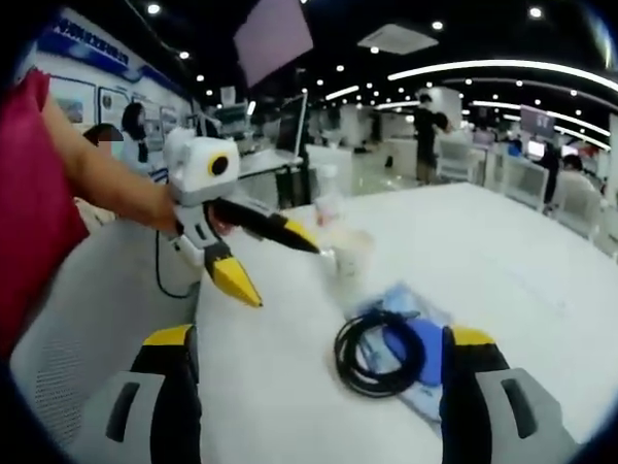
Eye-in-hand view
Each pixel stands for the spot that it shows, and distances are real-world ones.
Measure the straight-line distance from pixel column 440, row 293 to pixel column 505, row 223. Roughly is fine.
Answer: About 47 centimeters
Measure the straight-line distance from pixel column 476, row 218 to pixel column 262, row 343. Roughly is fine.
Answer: About 68 centimeters
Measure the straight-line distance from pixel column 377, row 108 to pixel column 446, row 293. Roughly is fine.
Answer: About 525 centimeters
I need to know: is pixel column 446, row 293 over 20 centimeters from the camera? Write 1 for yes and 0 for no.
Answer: 1
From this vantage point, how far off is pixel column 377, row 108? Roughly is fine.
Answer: About 438 centimeters
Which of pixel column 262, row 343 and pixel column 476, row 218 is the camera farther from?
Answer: Pixel column 476, row 218
